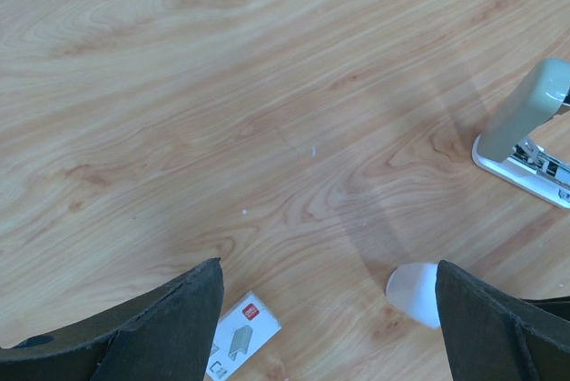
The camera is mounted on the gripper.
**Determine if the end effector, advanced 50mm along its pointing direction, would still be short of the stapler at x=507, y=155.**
yes

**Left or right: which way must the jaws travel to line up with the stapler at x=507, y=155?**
Looks like right.

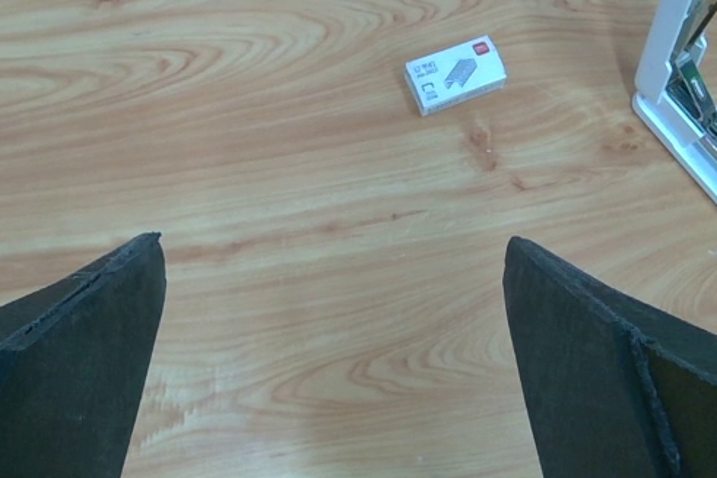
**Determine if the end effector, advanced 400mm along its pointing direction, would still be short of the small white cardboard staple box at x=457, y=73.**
no

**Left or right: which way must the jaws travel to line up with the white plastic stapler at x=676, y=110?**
Looks like right.

